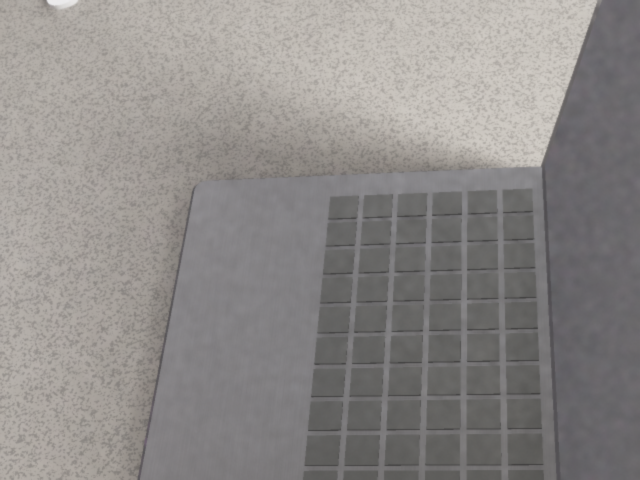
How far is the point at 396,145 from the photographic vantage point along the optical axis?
2.366ft

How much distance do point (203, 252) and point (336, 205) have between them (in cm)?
7.8

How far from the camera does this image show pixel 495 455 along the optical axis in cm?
56.9

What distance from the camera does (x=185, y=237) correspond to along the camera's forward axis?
68.4 cm

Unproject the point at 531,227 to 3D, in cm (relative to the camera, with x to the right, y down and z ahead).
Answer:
(11.2, -0.7, 65.1)

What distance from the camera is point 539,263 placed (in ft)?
2.088

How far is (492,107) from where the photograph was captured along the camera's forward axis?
0.729m

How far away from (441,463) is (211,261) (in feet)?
0.584

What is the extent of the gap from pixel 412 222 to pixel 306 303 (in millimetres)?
75

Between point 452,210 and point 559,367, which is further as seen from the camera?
point 452,210

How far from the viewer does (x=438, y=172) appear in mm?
687

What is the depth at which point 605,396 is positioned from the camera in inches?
19.27

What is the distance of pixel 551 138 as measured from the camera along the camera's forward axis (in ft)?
2.166

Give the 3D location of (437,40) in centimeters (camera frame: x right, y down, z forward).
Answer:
(7.4, -12.5, 77.3)

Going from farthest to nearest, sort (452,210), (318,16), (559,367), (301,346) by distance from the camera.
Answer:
(318,16) → (452,210) → (301,346) → (559,367)

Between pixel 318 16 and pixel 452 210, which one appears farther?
pixel 318 16

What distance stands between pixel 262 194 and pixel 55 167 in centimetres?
14.2

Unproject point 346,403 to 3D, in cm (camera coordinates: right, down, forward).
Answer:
(1.3, 8.0, 60.0)

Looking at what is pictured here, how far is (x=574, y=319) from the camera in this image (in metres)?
0.557

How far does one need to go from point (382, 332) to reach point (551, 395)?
9.1cm

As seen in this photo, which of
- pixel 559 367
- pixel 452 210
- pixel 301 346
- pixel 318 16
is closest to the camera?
pixel 559 367

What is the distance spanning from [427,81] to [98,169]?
207mm
